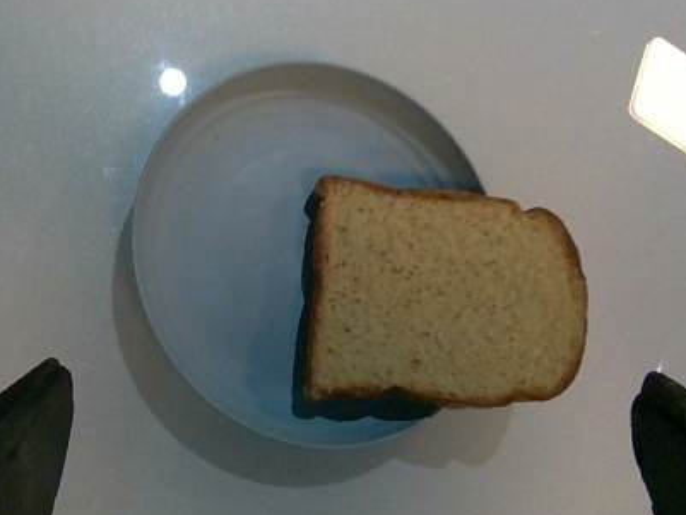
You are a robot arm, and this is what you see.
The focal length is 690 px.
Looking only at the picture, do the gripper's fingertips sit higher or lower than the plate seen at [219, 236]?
In the picture, the gripper's fingertips appear lower than the plate seen at [219, 236].
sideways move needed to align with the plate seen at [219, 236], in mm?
That's 42 millimeters to the left.
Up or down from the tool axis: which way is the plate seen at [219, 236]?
Move down.
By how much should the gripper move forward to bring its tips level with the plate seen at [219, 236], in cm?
Approx. 22.4 centimeters.
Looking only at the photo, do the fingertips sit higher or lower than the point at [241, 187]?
The fingertips are lower in the photo.
